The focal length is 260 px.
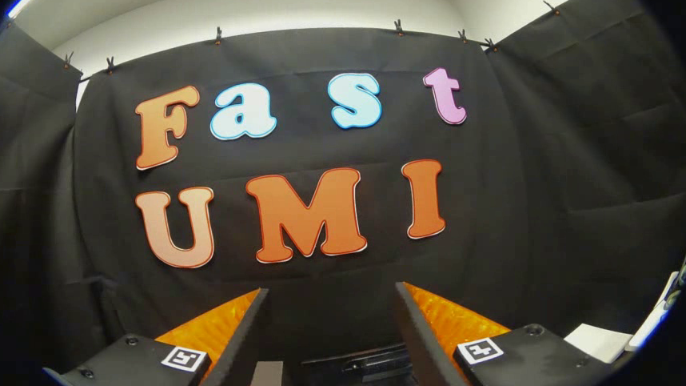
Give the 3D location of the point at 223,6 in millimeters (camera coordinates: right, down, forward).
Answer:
(-651, -1180, 924)

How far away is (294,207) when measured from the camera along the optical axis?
831 millimetres

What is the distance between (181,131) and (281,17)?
2.844 ft

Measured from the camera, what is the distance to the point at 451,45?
110.4cm

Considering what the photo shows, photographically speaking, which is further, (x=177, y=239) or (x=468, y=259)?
(x=468, y=259)

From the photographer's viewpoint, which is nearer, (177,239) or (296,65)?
(177,239)

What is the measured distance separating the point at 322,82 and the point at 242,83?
12.20 inches

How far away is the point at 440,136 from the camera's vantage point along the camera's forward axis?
3.244ft

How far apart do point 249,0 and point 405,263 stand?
66.94 inches

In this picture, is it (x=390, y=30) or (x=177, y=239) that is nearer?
(x=177, y=239)

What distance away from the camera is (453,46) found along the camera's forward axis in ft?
3.63

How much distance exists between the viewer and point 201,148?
0.79 meters

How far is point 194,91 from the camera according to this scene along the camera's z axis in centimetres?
79.4

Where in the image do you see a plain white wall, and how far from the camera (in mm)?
[291, 3], 1021 mm

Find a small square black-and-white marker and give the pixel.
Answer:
(185, 358)

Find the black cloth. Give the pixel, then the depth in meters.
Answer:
[531,207], 1.026 meters

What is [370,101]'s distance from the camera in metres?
0.94

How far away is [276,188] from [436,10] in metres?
1.79

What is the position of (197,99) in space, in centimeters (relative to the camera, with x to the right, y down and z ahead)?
(-54.4, -39.6, 79.5)

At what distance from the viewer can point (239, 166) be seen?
81.0 centimetres
